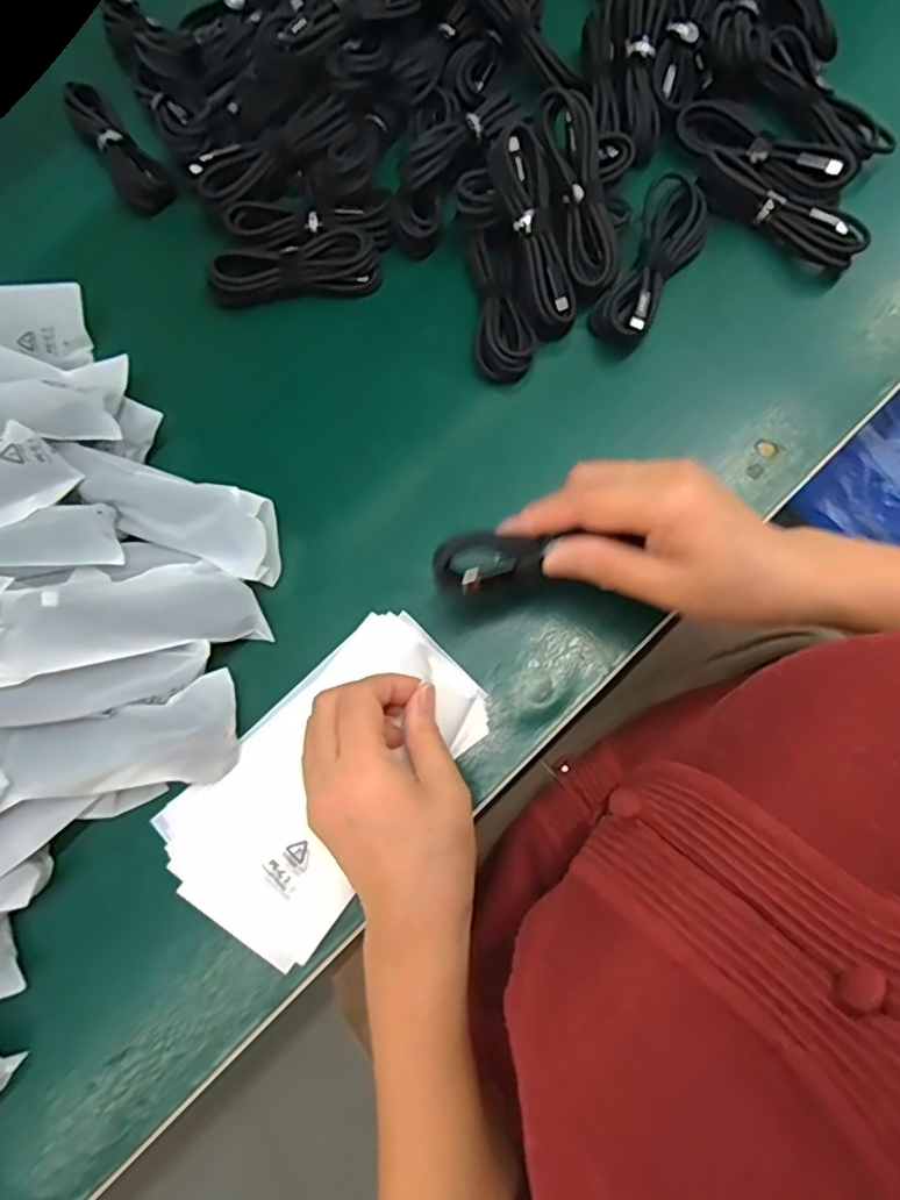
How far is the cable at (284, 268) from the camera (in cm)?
43.1
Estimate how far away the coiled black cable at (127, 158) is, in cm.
45.5
